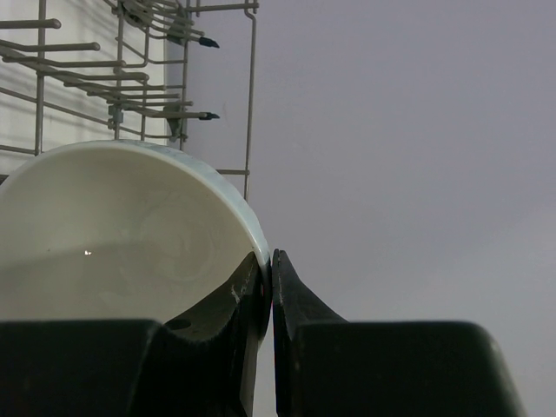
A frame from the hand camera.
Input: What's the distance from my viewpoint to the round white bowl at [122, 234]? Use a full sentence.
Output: The estimated depth of the round white bowl at [122, 234] from the camera is 17.9 centimeters.
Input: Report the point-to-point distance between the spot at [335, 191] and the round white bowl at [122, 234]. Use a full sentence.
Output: Between the spot at [335, 191] and the round white bowl at [122, 234], the distance is 39.4 centimeters.
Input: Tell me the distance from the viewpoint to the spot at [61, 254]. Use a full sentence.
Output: The camera's distance to the spot at [61, 254] comes out to 16.5 centimeters.
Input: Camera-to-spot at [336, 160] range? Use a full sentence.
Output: By my estimate, the spot at [336, 160] is 52.9 centimeters from the camera.
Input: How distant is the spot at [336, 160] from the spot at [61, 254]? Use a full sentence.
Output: The actual distance between the spot at [61, 254] and the spot at [336, 160] is close to 42.4 centimeters.
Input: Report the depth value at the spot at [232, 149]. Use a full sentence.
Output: Along the camera's viewing axis, the spot at [232, 149] is 56.0 centimeters out.
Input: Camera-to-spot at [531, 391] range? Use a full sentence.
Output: In camera coordinates, the spot at [531, 391] has a depth of 49.4 centimeters.
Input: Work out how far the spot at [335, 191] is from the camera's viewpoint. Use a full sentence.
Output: The camera is separated from the spot at [335, 191] by 53.3 centimeters.
